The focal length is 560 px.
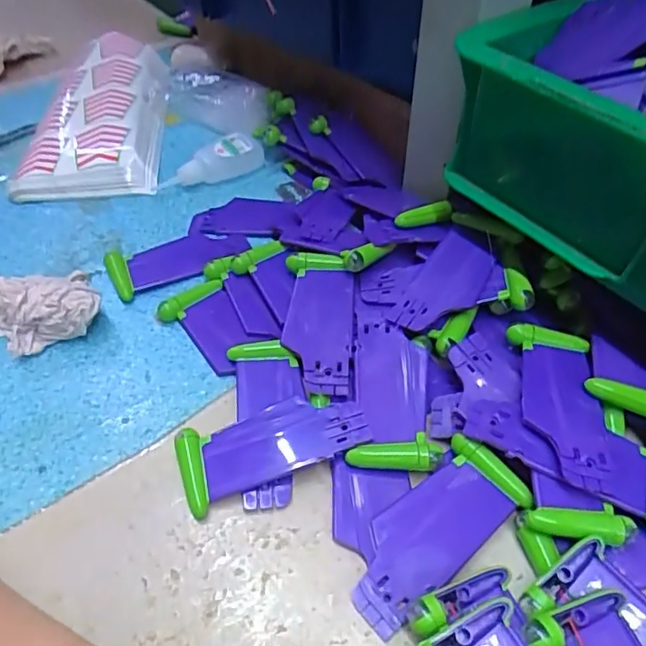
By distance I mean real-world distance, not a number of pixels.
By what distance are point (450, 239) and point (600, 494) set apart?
0.16 m

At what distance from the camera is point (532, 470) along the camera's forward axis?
0.25 metres

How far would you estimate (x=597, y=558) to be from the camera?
0.744 ft

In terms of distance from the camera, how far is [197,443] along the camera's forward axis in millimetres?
275

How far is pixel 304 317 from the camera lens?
31.6 cm

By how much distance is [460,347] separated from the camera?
0.29 m

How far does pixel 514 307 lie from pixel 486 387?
2.03 inches

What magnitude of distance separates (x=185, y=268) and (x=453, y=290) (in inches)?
6.61

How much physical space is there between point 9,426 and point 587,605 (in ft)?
0.91

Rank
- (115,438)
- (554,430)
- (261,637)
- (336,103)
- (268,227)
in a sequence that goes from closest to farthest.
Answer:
(261,637) → (554,430) → (115,438) → (268,227) → (336,103)

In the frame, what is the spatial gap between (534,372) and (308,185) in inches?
8.88

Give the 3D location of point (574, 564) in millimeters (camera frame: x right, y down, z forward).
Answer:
(101, 97, 226)

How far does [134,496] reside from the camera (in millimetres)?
268

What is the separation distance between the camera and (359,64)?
16.51 inches

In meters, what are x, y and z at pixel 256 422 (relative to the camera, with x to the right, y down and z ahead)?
(-0.033, 0.049, 0.279)

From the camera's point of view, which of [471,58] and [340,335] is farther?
[340,335]

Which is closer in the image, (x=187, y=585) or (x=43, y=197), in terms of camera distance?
(x=187, y=585)

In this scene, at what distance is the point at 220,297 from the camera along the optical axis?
1.133 ft

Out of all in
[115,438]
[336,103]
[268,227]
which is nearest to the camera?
[115,438]

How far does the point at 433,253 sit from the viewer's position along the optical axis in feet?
1.08

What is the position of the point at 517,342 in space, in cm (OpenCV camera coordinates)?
(10.1, 1.0, 29.4)

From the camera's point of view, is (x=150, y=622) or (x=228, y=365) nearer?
(x=150, y=622)

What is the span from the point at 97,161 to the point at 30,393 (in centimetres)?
20.2
